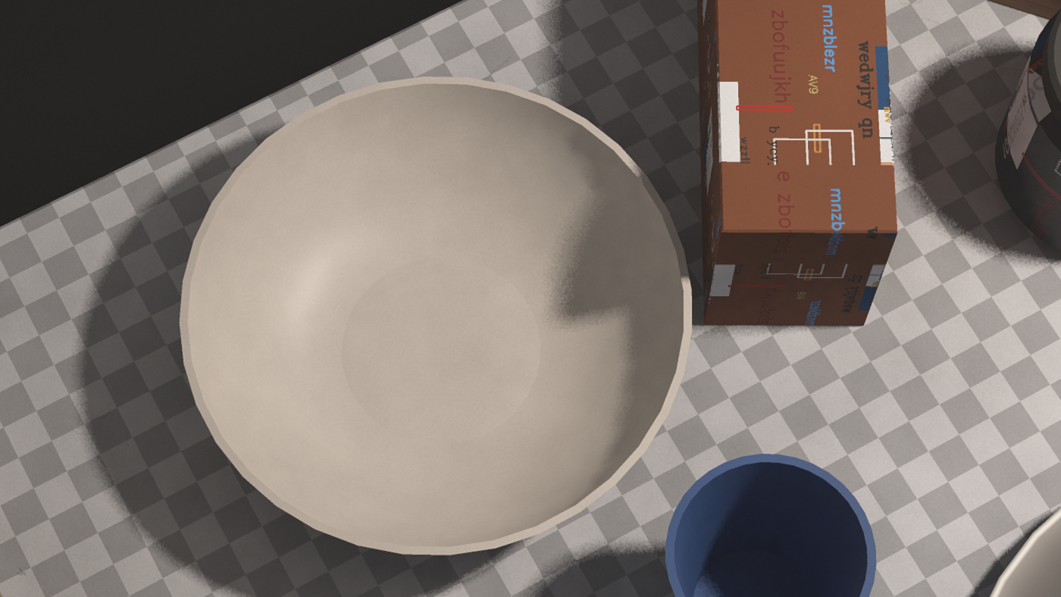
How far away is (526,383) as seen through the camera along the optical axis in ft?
2.94

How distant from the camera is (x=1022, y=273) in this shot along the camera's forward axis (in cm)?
91.7

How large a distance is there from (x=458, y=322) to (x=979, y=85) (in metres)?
0.23

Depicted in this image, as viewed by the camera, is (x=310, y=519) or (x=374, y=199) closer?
(x=310, y=519)

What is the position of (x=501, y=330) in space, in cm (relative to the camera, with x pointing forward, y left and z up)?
(90.5, 1.1, -1.2)

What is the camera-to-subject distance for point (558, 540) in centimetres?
87.9

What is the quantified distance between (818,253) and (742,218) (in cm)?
3.5

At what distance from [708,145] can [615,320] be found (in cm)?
7.5

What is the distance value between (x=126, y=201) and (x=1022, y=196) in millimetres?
350

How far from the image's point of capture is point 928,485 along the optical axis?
0.89 metres

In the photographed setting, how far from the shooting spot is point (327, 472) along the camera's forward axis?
0.87 m

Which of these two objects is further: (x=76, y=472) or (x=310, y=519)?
(x=76, y=472)

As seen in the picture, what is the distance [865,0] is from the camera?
0.85m

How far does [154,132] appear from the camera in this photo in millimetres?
1941

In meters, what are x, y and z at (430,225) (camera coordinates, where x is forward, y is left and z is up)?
(0.920, 0.039, 0.029)

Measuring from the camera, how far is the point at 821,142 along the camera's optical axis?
2.738 feet

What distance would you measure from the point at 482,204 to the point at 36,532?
0.691ft

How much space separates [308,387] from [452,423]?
57mm

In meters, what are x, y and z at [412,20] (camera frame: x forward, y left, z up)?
(1.977, 0.099, 0.234)

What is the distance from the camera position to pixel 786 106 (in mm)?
840
